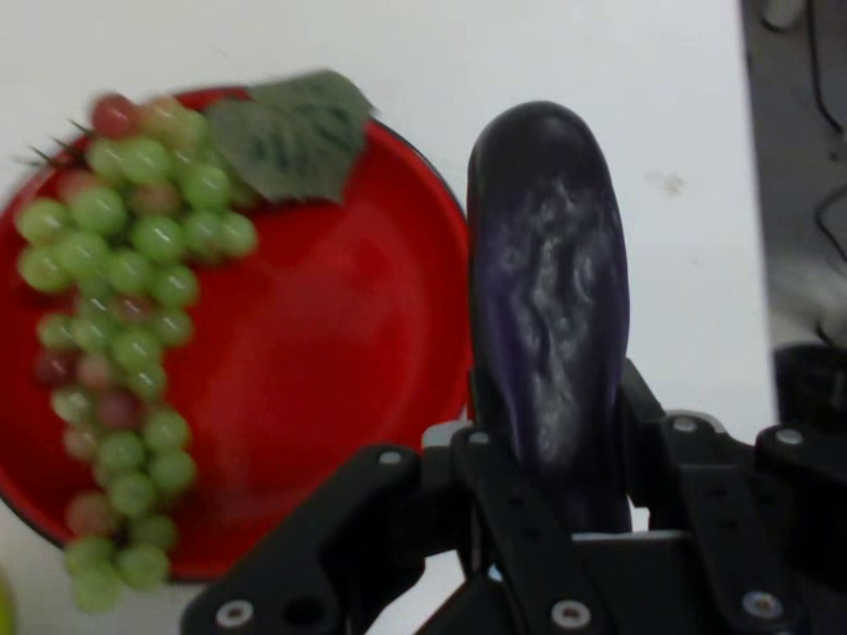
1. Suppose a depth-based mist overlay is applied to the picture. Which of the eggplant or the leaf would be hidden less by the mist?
the eggplant
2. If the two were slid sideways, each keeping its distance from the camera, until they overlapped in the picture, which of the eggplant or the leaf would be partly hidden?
the leaf
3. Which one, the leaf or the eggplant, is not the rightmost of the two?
the leaf
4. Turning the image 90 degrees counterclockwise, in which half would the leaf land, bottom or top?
bottom
